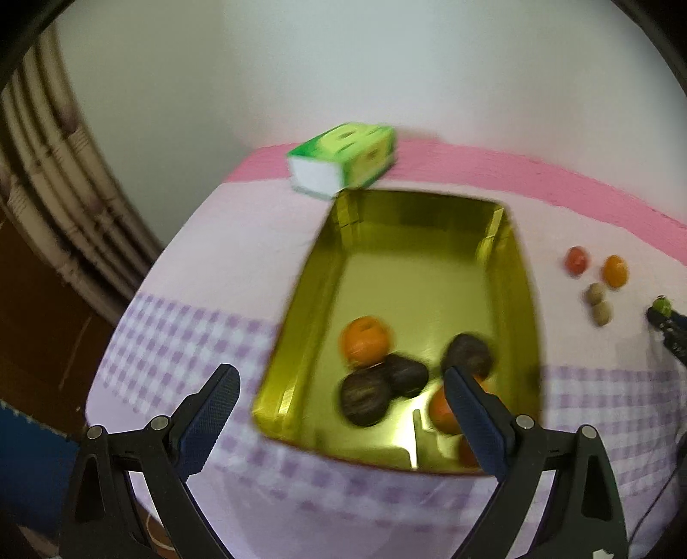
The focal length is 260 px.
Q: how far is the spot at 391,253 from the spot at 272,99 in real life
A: The Euclidean distance from the spot at 272,99 to the spot at 391,253 measures 415 millimetres.
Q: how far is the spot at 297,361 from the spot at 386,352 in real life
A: The Euclidean distance from the spot at 386,352 to the spot at 297,361 measures 70 millimetres.
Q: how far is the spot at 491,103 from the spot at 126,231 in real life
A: The Euclidean distance from the spot at 126,231 to the spot at 491,103 measures 1202 millimetres.
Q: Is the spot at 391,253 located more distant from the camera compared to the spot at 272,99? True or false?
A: false
